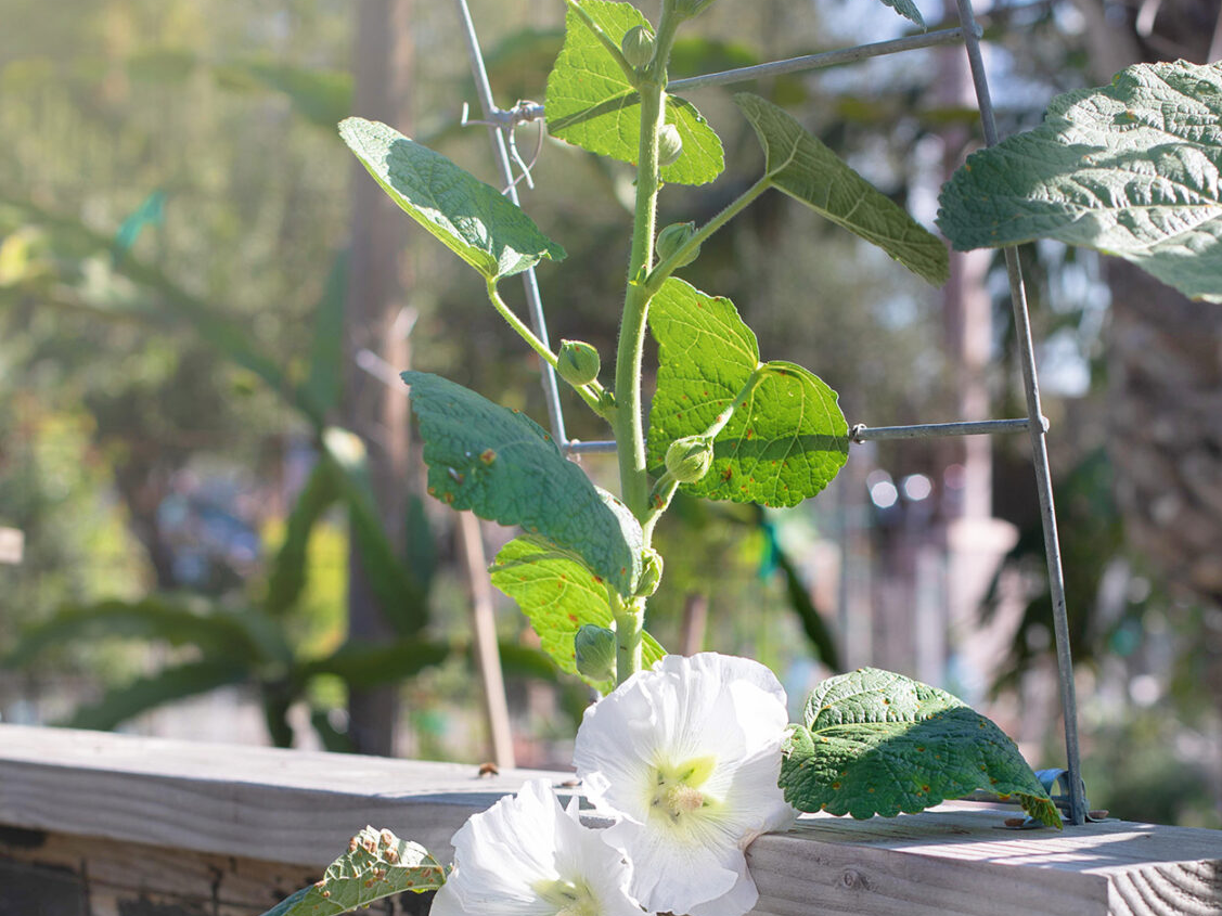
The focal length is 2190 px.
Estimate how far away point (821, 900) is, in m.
0.642
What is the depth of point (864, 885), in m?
0.628
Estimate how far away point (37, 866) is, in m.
0.993
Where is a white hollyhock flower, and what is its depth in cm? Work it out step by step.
Position in the image: (689, 775)
Edge pixels: (689, 654), (691, 914)
Size in the image = √((691 − 689)² + (914 − 654)²) = 260 px
True size ≈ 7.7 cm
Distance from the camera = focal length × true size / size in the image = 2190 × 7.7 / 260 = 64.9 cm
